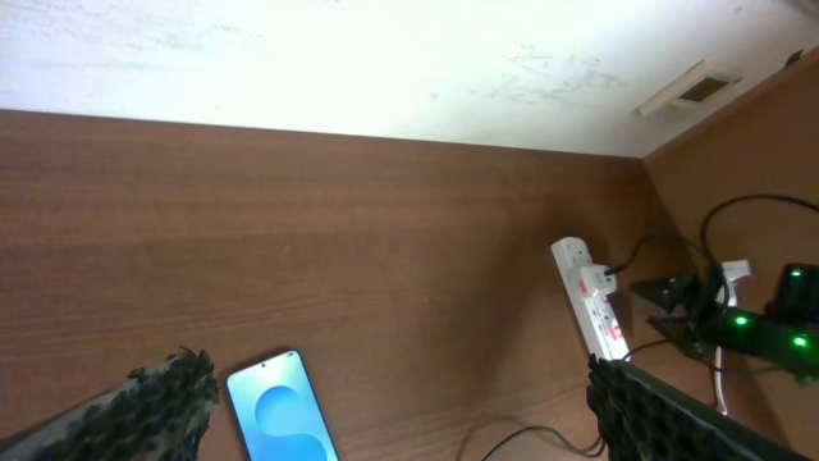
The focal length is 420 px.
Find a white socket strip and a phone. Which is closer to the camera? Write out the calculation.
White socket strip: at (604, 338), depth ≈ 62.1 cm
Phone: at (286, 434), depth ≈ 39.3 cm
Comparison: 39.3 < 62.1
Closer: phone
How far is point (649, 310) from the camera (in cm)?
73.7
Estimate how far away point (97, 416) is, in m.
0.066
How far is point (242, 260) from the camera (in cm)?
45.2
